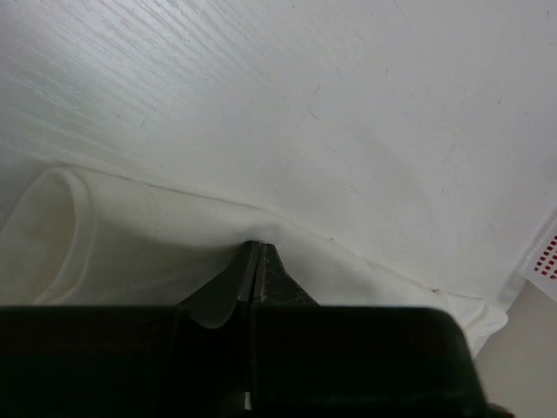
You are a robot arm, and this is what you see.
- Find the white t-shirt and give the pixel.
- (130, 244)
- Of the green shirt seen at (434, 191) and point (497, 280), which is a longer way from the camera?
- can't see any green shirt
